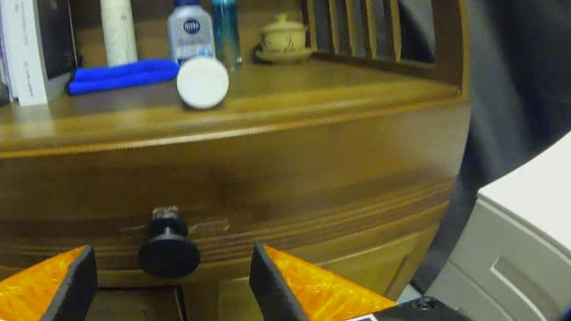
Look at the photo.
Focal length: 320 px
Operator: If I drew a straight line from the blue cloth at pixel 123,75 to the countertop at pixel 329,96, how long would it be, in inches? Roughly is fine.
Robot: Just about 9 inches.
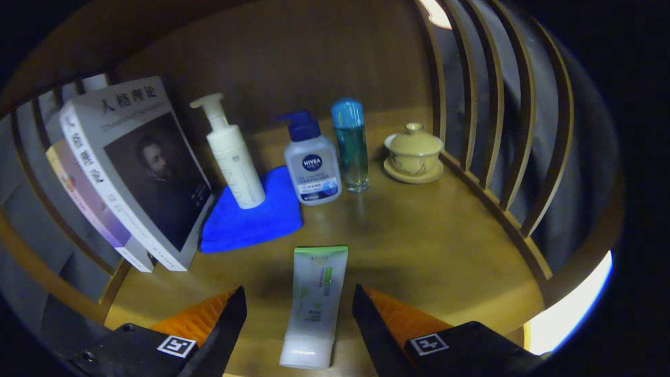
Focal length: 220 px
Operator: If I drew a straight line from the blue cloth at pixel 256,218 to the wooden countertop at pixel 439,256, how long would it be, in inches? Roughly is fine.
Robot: Just about 8 inches.
